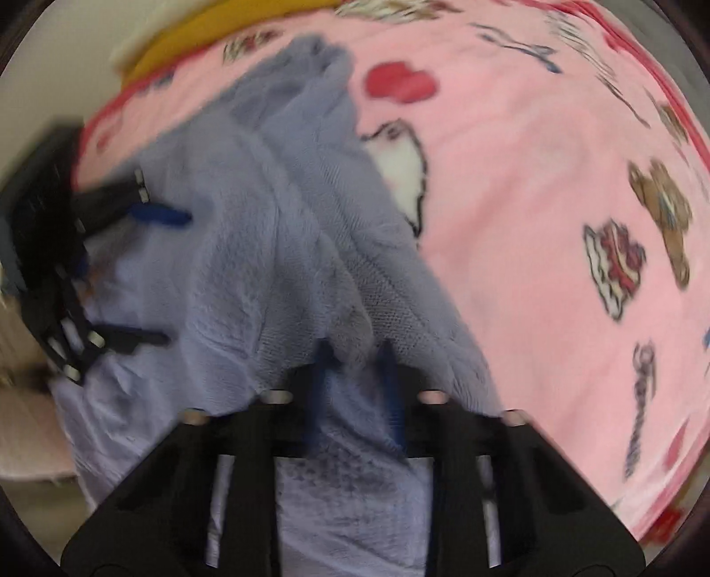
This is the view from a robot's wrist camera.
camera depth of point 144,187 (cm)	17.6
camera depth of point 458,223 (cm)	20.5
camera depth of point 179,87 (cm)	30.2
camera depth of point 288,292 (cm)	14.2
